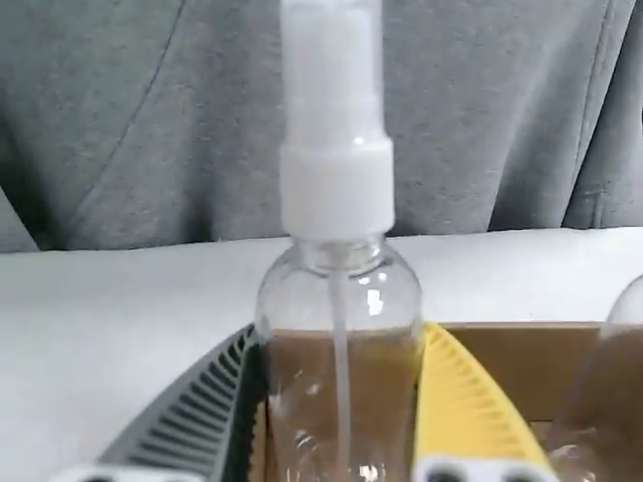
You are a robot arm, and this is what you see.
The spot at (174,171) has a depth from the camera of 30 cm.
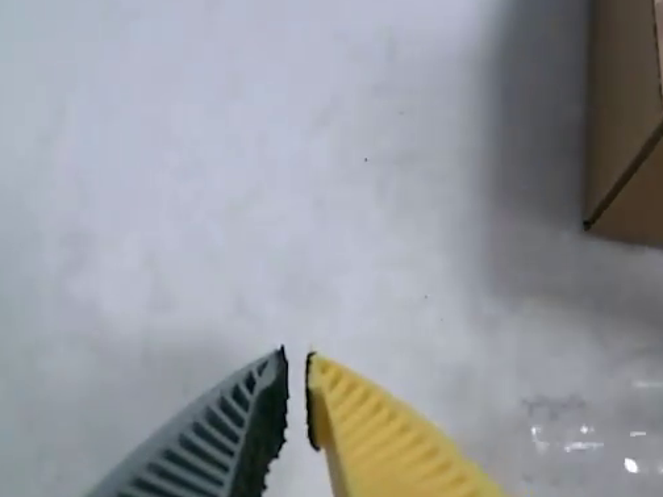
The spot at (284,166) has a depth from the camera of 21 cm.
